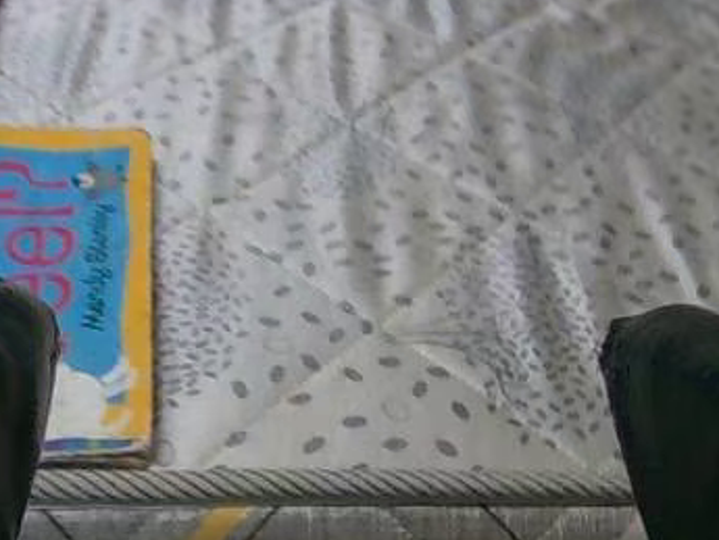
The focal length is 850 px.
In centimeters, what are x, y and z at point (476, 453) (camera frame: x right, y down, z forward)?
(4.0, 6.4, 30.3)

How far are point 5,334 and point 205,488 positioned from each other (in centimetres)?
20.2

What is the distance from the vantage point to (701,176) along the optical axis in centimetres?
44.0

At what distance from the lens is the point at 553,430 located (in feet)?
1.036

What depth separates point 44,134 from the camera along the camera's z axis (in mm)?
372

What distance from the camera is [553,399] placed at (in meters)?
0.325

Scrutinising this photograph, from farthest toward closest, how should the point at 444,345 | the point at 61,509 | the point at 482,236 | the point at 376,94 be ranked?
the point at 376,94, the point at 482,236, the point at 444,345, the point at 61,509

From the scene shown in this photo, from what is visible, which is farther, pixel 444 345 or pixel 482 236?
pixel 482 236

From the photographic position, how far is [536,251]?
1.264 ft

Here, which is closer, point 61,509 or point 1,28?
point 61,509

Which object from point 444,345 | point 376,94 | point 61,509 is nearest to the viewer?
point 61,509

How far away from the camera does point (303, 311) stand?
1.109 ft

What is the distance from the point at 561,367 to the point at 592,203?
4.22 inches

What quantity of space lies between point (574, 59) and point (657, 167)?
3.95 inches

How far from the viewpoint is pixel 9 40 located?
17.73 inches

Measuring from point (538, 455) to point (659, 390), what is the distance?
22.3 cm

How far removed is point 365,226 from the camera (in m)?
0.380

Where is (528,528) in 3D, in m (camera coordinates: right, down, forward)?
(0.056, 0.087, 0.293)

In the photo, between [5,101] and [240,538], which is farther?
[5,101]

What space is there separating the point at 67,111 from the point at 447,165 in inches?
7.44

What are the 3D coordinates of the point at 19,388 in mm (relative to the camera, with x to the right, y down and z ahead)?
(-34, 12, 81)

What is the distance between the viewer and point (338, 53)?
48.0 centimetres

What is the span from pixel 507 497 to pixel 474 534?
1.7cm
